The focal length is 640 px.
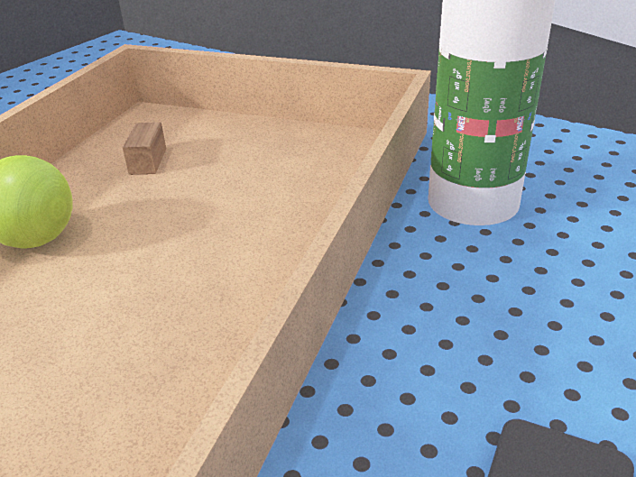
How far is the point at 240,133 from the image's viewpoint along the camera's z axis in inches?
30.40

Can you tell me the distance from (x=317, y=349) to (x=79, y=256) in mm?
248

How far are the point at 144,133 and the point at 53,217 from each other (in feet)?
0.575

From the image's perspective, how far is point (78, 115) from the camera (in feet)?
2.486

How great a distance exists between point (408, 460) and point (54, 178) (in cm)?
38.4

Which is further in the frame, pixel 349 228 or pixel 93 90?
pixel 93 90

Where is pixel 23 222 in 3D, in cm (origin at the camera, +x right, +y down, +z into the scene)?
(-24.9, -1.4, 54.4)

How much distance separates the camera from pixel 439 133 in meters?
0.577

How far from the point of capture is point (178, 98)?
84.1 centimetres

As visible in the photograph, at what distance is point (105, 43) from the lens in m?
1.084

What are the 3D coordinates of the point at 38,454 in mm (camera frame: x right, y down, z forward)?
(-176, 136, 402)

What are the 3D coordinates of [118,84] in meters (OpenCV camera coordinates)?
(-0.253, -0.196, 0.819)

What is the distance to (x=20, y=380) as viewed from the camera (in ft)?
1.490

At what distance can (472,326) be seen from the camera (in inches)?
19.20

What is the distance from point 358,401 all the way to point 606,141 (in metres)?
0.475

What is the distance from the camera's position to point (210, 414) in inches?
13.08

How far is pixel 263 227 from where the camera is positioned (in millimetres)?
604

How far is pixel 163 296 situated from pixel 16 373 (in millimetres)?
123

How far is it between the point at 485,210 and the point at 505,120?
89 mm
